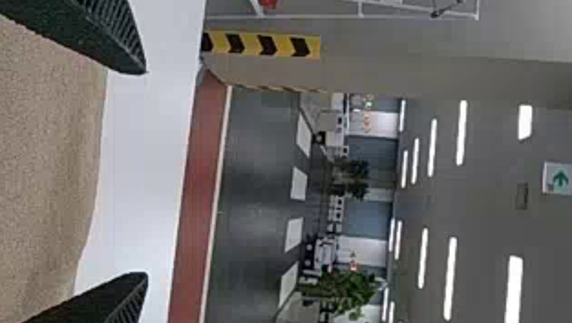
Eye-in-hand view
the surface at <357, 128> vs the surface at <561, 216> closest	The surface at <561, 216>.
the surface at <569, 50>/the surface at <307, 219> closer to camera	The surface at <569, 50>.
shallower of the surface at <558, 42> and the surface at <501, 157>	The surface at <558, 42>.
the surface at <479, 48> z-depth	2.07m.
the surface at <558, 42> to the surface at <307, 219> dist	7.35m.
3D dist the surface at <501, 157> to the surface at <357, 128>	5.95m.
